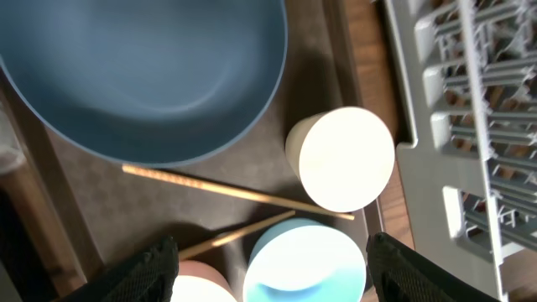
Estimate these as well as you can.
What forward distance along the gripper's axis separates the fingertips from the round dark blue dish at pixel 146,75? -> 0.175 meters
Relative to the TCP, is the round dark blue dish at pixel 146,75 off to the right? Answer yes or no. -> No
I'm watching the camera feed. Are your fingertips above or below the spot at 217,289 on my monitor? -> Above
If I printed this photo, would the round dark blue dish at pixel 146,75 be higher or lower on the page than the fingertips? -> Higher
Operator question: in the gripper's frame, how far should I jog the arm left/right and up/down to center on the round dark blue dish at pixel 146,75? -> 0.110 meters to the left and 0.026 meters up
